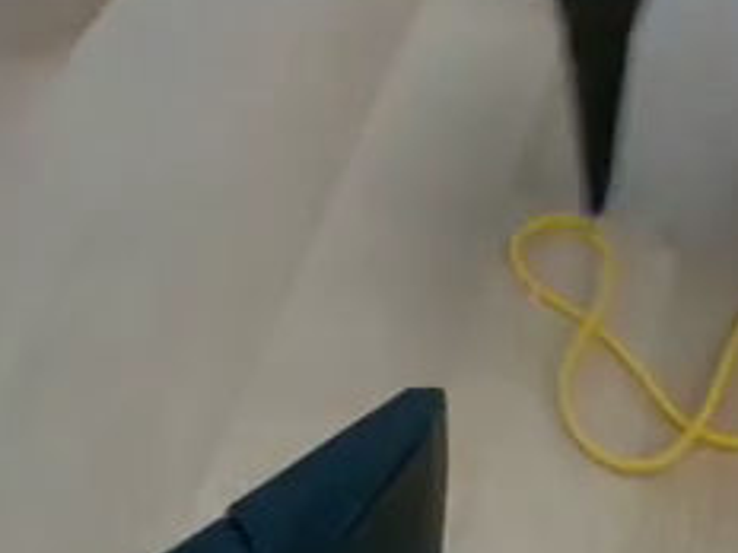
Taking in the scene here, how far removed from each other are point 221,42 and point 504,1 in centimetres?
9.1

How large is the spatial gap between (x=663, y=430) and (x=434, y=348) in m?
0.06

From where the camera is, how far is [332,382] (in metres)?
0.25

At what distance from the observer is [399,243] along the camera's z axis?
0.904 ft

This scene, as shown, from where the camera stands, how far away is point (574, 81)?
24.3cm

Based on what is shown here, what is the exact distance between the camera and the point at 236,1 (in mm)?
338

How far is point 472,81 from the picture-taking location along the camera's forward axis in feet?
1.02

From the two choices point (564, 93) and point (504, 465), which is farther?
point (564, 93)

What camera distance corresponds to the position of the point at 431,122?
0.991 feet

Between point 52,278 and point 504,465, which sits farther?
point 52,278

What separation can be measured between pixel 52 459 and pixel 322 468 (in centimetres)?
17.4

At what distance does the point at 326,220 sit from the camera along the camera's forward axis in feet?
0.93

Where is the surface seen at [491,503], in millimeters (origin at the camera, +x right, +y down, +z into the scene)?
(28, 51, 230)

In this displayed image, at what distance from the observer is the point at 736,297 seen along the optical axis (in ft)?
0.85

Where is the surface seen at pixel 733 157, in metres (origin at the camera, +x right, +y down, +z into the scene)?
(0.107, -0.035, 0.289)

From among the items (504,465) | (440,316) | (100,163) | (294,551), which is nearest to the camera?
(294,551)

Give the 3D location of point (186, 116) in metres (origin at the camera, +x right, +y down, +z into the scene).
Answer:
(-0.051, -0.046, 0.308)

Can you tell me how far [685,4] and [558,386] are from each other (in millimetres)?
156

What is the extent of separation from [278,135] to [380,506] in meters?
0.23

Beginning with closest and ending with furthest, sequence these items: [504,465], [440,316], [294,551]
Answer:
[294,551] → [504,465] → [440,316]

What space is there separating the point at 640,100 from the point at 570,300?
0.08 m

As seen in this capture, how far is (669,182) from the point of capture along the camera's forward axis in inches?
11.19

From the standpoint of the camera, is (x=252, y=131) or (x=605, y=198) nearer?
(x=605, y=198)
